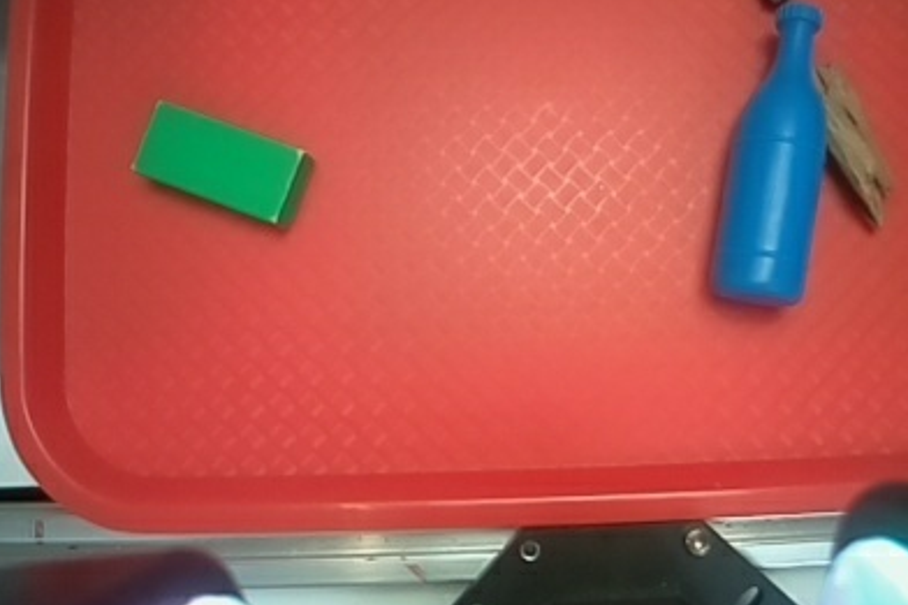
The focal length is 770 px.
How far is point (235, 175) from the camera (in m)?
0.28
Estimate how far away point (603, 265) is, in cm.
29.1
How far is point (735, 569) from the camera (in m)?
0.27
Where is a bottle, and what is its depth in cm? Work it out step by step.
Pixel: (774, 175)
Endpoints: (755, 301), (801, 4)
Apparent size = sqrt((801 - 755)^2 + (301 - 4)^2) = 301 px
Real size: about 11.2 cm
Distance from the camera = focal length * real size / apparent size = 770 * 11.2 / 301 = 28.7 cm
